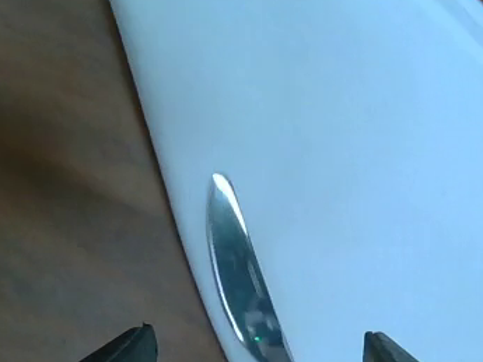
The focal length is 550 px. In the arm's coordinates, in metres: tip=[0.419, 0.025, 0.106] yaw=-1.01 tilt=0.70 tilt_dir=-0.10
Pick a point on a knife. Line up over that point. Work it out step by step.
Knife: at (265, 331)
Spot straight below the gripper: (162, 250)
Gap right in the picture ≈ 0.046 m
Gap up in the picture ≈ -0.047 m
Picture right, in the arm's axes = (cos(yaw), sin(yaw)) = (cos(-1.01), sin(-1.01)) = (0.532, -0.847)
Picture up, in the arm's axes = (-sin(yaw), cos(yaw)) = (0.847, 0.532)
Move = gap right × picture right + gap up × picture up = 0.046 × (0.532, -0.847) + (-0.047) × (0.847, 0.532) = (-0.015, -0.064) m
Goal = tip + move = (0.419, 0.025) + (-0.015, -0.064) = (0.404, -0.039) m
Distance to move = √((-0.015)² + (-0.064)²) = 0.066 m
Lined up before the move (within 0.02 m)? 0.066 ≥ 0.02, so no
